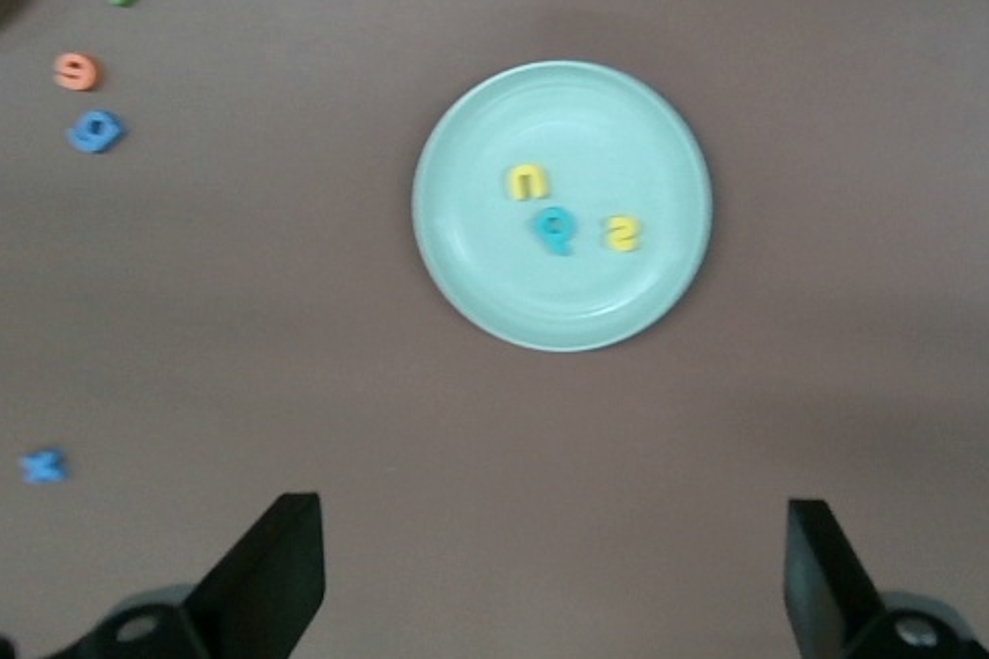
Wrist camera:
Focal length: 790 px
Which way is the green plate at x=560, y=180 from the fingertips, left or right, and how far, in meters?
Left 0.022 metres.

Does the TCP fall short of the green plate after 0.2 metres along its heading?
Yes.

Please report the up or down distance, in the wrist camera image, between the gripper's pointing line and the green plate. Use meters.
Up 0.049 metres.

